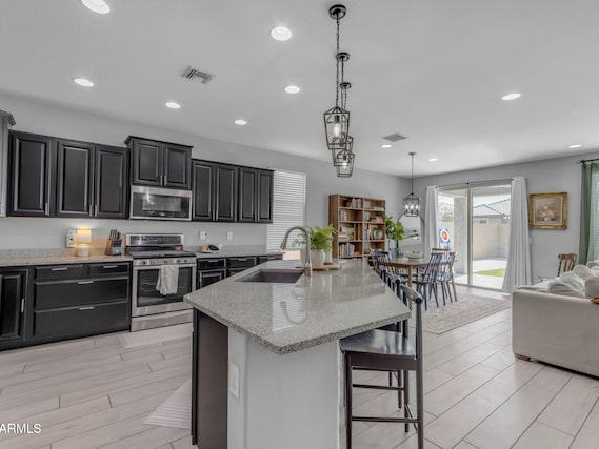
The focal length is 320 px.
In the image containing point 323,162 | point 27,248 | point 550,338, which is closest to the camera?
point 550,338

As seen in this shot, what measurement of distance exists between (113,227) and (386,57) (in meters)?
3.83

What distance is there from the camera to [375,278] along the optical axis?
2432 millimetres

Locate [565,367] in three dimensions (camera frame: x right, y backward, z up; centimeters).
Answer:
(246, -290, -132)

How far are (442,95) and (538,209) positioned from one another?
4308 mm

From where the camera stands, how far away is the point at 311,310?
1.43 m

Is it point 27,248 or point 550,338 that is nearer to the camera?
point 550,338

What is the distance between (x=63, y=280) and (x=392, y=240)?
6414 millimetres

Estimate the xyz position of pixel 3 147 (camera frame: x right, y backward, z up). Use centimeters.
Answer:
(-300, -323, 78)

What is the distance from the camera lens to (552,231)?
19.4 feet

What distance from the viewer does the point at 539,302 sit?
3.09m

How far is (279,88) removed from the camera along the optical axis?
10.6ft

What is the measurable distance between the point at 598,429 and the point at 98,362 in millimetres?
3967

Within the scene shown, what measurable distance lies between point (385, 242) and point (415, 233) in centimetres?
106

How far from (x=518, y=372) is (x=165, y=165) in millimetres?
4572

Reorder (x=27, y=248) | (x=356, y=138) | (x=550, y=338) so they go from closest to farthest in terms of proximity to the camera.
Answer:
(x=550, y=338), (x=27, y=248), (x=356, y=138)

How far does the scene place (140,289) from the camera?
3886 millimetres

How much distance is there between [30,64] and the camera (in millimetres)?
2826

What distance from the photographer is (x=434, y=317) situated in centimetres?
455

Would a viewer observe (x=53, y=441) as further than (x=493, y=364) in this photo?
No

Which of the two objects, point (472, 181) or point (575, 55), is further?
point (472, 181)

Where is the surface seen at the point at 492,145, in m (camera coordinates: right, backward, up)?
(3.16, -5.16, 1.29)

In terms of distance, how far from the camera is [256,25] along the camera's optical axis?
224 centimetres
